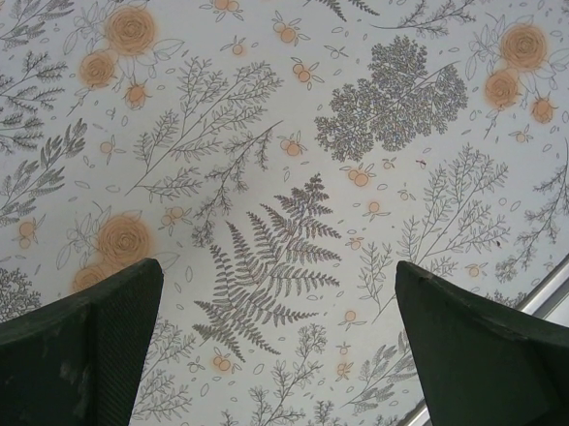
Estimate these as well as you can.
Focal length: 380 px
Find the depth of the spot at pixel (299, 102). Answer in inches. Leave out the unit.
12.2

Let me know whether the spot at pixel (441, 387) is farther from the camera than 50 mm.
Yes

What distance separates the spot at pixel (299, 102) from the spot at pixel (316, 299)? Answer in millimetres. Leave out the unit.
160

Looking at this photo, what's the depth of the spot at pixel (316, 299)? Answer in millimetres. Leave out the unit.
302

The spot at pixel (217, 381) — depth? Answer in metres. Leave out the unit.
0.293

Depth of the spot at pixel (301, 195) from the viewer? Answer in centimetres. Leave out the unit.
30.6

